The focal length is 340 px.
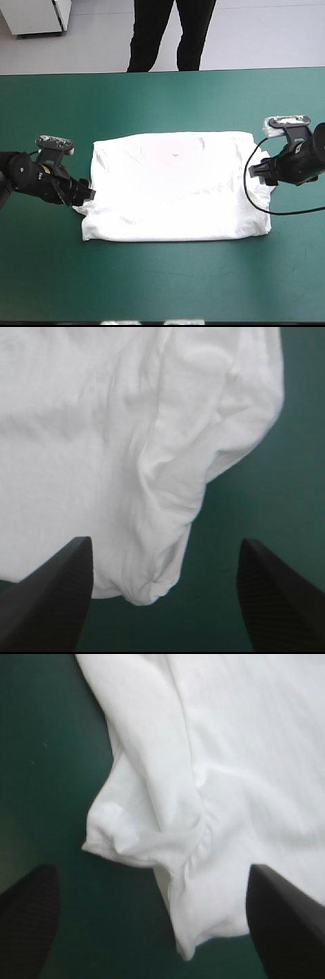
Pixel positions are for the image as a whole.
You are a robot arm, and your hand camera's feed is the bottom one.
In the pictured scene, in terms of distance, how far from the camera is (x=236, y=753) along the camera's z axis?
22.4cm

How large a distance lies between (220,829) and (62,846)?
10.6 centimetres

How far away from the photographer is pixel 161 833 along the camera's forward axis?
0.227m

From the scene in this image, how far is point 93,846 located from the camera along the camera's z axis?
221 millimetres

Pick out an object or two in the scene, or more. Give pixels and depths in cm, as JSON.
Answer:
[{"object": "T-shirt", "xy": [155, 823], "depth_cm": 22.6}]

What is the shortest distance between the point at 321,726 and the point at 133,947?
0.654ft

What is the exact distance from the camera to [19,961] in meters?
0.090

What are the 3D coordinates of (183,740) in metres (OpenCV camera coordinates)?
(0.014, -0.049, 0.218)

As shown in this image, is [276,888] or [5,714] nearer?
[276,888]

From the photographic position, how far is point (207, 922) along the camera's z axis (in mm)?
235

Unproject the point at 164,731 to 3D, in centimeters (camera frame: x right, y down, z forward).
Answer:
(0.1, -5.5, 21.5)

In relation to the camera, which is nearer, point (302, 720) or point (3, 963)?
point (3, 963)

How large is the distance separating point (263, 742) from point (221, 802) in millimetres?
51

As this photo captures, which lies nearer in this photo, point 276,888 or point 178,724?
point 276,888

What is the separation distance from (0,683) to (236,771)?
0.532ft

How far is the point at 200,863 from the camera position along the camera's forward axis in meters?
0.233

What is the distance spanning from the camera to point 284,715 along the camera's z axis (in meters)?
0.232

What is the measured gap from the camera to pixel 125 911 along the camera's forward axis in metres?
0.231
